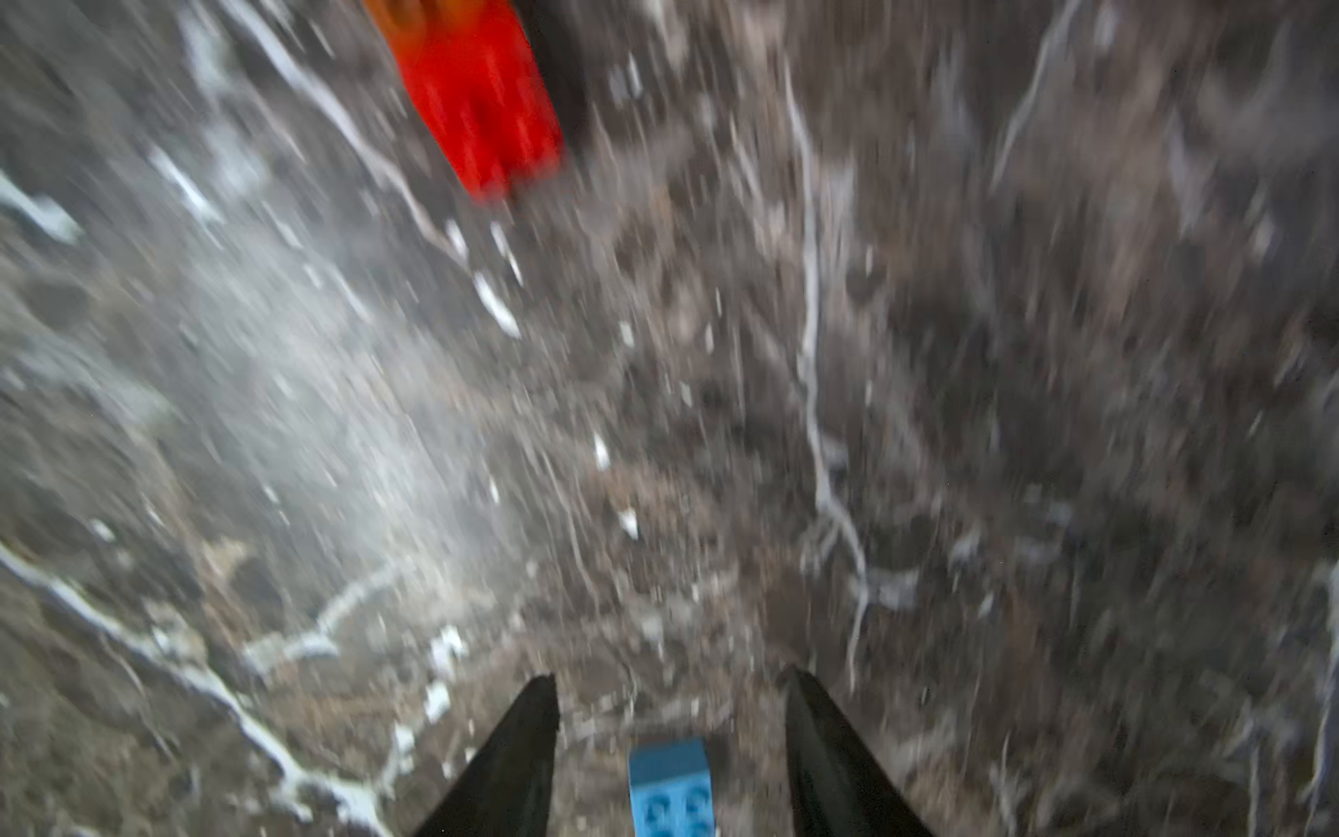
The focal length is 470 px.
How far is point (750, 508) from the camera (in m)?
0.186
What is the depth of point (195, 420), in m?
0.152
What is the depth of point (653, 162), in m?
0.156
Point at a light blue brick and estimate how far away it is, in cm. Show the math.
Pixel: (667, 771)
Edges: (630, 794), (710, 787)
Span in the image = sqrt((710 - 630)^2 + (794 - 787)^2) = 80 px
Physical span ≈ 3.1 cm
Distance from the camera = focal length * physical span / span in the image = 470 * 3.1 / 80 = 18.2 cm
